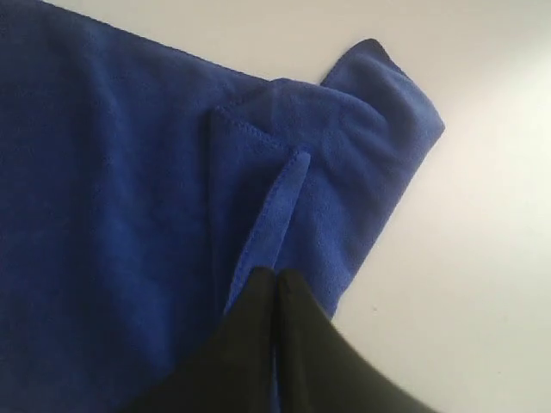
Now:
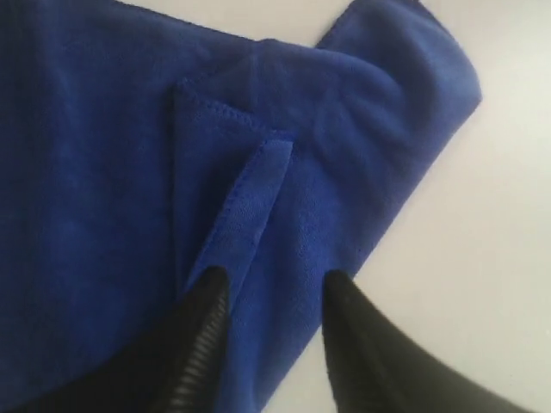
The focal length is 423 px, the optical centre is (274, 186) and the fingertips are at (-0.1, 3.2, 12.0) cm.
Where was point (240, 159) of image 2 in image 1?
[271, 169]
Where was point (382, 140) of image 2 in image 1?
[375, 157]
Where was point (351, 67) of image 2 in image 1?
[348, 101]
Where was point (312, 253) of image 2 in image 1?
[327, 246]
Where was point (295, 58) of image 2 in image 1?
[307, 92]
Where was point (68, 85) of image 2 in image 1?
[118, 107]
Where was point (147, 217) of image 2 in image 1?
[187, 219]
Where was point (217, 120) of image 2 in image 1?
[247, 138]
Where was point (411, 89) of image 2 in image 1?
[392, 120]
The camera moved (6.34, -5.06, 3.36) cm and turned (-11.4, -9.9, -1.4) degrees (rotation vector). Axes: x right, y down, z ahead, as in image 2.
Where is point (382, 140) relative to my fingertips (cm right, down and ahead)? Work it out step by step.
Match in image 1: (375, 157)
Lens distortion: small
With the camera's turn undone = (375, 157) rotated by (11.4, 9.9, 1.4) degrees = (464, 69)
Disparity in x = 464 - 382 = 82 px
Pixels from centre = 464 - 274 = 190 px
Depth = (focal length × move right - pixels from centre × move ahead) / disparity = (423 × 6.34 - 190 × 3.36) / 82 = (2681.82 - 638.4) / 82 = 2043.42 / 82 = 24.9 cm
Right of the camera = (x - centre x) × depth / focal length = (382 - 274) × 24.9 / 423 = 6.4 cm
Down from the camera = (y - centre y) × depth / focal length = (140 - 186) × 24.9 / 423 = -2.7 cm
From the fingertips = (right, down, depth) - fingertips = (6.4, -2.7, 24.9) - (-0.1, 3.2, 12.0) = (6.5, -5.9, 12.9) cm
Is that point where the fingertips would close? no
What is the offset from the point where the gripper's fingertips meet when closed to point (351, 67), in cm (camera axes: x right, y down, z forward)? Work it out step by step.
Match in image 1: (348, 101)
Lens distortion: small
With the camera's turn undone = (348, 101) rotated by (11.4, 9.9, 1.4) degrees = (438, 5)
Disparity in x = 438 - 351 = 87 px
Pixels from centre = 438 - 274 = 164 px
Depth = (focal length × move right - pixels from centre × move ahead) / disparity = (423 × 6.34 - 164 × 3.36) / 87 = (2681.82 - 551.04) / 87 = 2130.78 / 87 = 24.5 cm
Right of the camera = (x - centre x) × depth / focal length = (351 - 274) × 24.5 / 423 = 4.5 cm
Down from the camera = (y - centre y) × depth / focal length = (67 - 186) × 24.5 / 423 = -6.9 cm
From the fingertips = (right, down, depth) - fingertips = (4.5, -6.9, 24.5) - (-0.1, 3.2, 12.0) = (4.6, -10.1, 12.5) cm
Is that point where the fingertips would close? no
